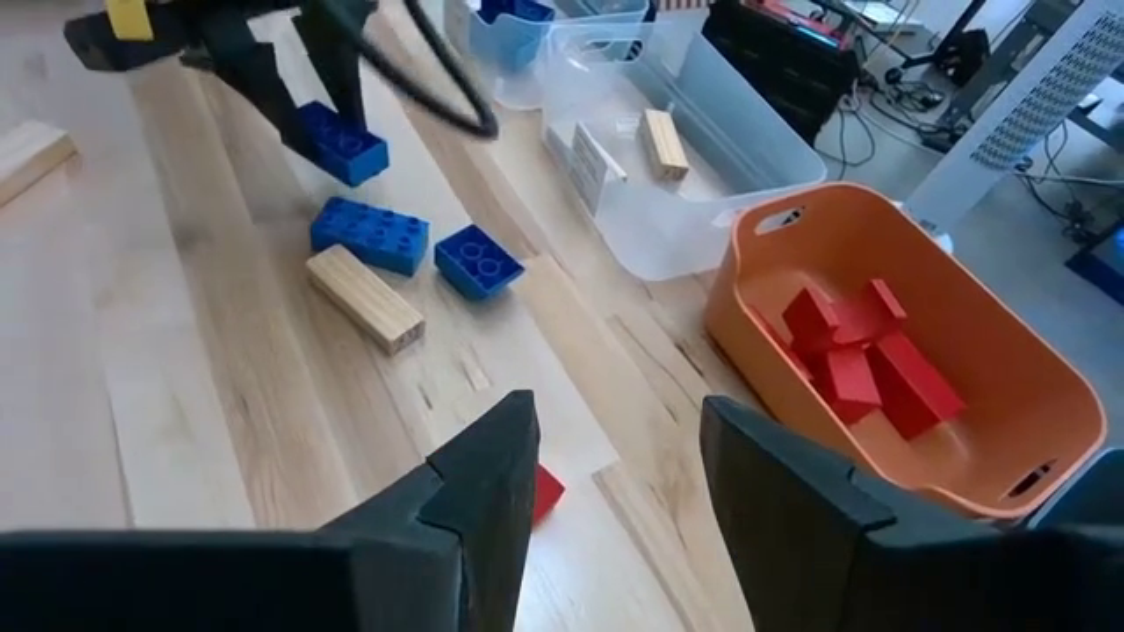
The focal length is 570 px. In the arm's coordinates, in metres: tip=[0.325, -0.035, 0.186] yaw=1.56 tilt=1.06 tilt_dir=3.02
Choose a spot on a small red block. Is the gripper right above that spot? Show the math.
Small red block: pixel (840, 369)
Spot straight below the gripper: (517, 629)
Error right in the image ≈ 0.185 m
Error up in the image ≈ 0.142 m
Image right, in the arm's axes = (cos(yaw), sin(yaw)) = (cos(1.56), sin(1.56)) = (0.011, 1.000)
Image up, in the arm's axes = (-sin(yaw), cos(yaw)) = (-1.000, 0.011)
Move = error right * image right + error up * image up = 0.185 * (0.011, 1.000) + 0.142 * (-1.000, 0.011) = (-0.140, 0.187) m
Goal = tip + move = (0.325, -0.035) + (-0.140, 0.187) = (0.185, 0.152) m
Distance to move = sqrt((-0.140)^2 + 0.187^2) = 0.234 m
Lined up (within 0.02 m)? 0.234 >= 0.02, so no
